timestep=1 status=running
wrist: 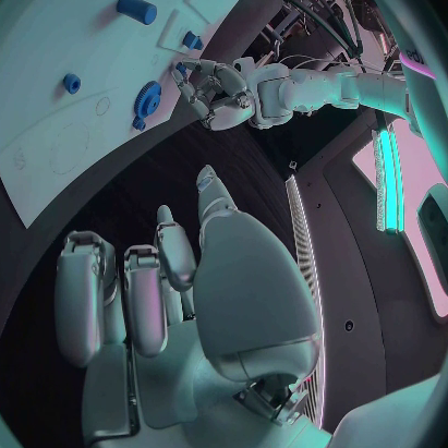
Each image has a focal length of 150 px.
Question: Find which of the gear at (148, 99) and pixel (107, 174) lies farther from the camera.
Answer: pixel (107, 174)

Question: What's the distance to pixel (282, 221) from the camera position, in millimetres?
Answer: 2300

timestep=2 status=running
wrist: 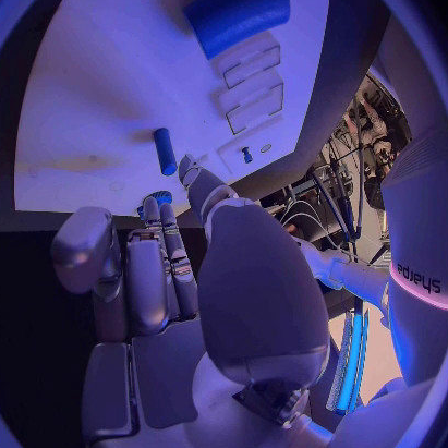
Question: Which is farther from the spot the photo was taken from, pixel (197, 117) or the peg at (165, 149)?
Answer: pixel (197, 117)

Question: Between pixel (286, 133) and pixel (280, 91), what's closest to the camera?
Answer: pixel (280, 91)

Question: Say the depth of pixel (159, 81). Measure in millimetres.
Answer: 92

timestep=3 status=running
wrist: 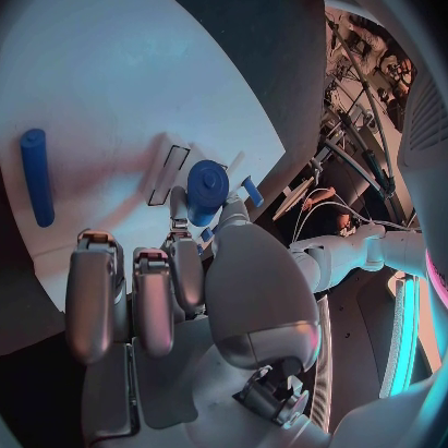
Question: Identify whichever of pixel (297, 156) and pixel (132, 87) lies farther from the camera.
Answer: pixel (297, 156)

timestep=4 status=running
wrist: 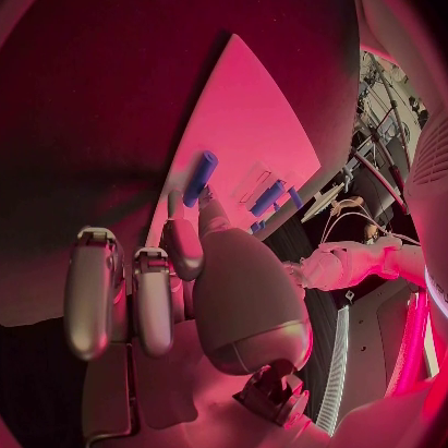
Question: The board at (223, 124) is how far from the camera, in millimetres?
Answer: 108

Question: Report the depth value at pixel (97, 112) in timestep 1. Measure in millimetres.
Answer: 126

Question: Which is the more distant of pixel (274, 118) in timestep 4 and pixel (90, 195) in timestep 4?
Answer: pixel (274, 118) in timestep 4

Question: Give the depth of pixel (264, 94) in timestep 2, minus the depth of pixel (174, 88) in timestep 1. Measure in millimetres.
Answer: -148

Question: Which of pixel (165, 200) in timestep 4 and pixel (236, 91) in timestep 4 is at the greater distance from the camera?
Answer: pixel (165, 200) in timestep 4

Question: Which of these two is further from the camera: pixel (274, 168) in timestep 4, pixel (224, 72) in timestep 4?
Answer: pixel (274, 168) in timestep 4

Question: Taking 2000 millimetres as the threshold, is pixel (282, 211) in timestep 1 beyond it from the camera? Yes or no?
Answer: Yes

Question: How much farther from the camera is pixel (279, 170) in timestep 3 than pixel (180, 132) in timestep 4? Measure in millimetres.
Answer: 278

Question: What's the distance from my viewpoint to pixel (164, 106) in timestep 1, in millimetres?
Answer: 295

